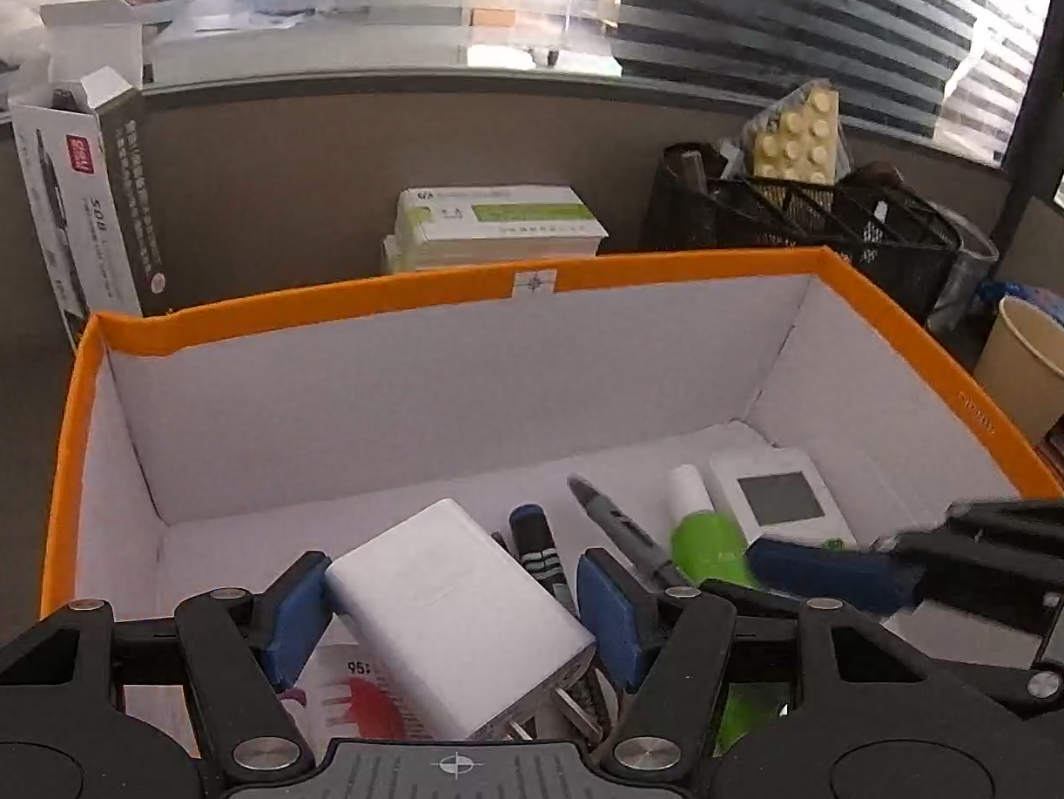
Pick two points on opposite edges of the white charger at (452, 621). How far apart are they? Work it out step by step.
Real size ≈ 3.8 cm
Edges: (385, 680), (519, 564)
Size in pixels = √((519 - 385)² + (680 - 564)²) = 177 px
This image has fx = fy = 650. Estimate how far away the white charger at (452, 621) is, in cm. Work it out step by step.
Depth = focal length · real size / size in pixels = 650 · 3.8 / 177 = 14.0 cm
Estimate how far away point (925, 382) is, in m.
0.210
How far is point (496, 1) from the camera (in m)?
0.275
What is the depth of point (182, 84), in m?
0.267
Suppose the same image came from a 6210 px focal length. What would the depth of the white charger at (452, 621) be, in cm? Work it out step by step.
Depth = focal length · real size / size in pixels = 6210 · 3.8 / 177 = 133.3 cm
